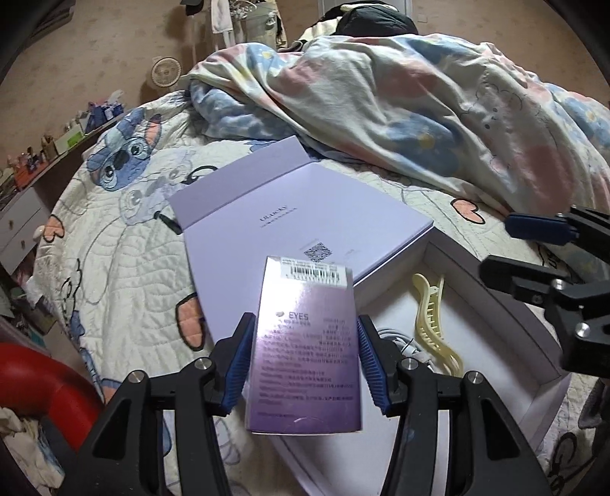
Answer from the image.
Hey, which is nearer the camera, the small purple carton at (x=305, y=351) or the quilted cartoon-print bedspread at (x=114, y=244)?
The small purple carton.
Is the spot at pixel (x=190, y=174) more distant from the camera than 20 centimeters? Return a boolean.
True
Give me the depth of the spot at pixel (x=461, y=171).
30.0 centimeters.
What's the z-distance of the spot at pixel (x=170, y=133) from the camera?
47.8 centimeters.
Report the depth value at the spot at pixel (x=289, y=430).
7.2 centimeters.
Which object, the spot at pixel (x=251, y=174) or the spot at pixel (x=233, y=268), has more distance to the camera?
The spot at pixel (x=251, y=174).
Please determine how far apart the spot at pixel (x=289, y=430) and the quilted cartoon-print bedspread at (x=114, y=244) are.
37.9 centimeters.
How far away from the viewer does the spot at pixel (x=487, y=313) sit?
17.8 centimeters.
